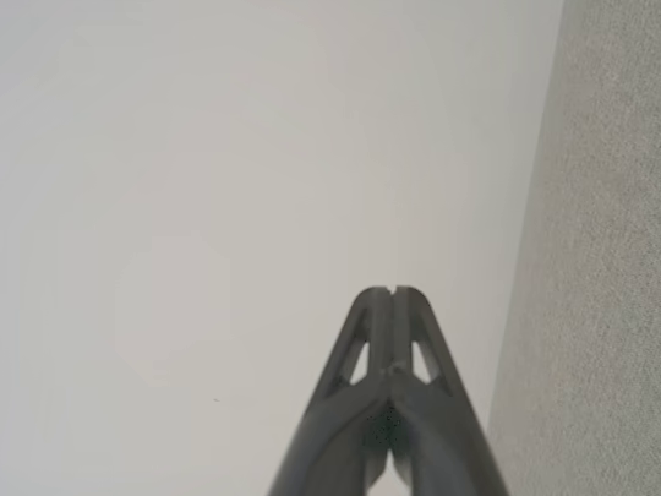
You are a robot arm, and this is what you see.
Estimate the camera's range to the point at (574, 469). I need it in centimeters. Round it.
31 centimeters.
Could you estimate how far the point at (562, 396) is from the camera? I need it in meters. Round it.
0.33 meters.
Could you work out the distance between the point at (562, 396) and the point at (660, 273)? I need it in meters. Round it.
0.13 meters.
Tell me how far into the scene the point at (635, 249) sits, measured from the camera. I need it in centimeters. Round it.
24 centimeters.
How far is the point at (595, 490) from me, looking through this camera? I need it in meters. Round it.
0.29 meters.
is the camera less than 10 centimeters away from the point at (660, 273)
Nope.
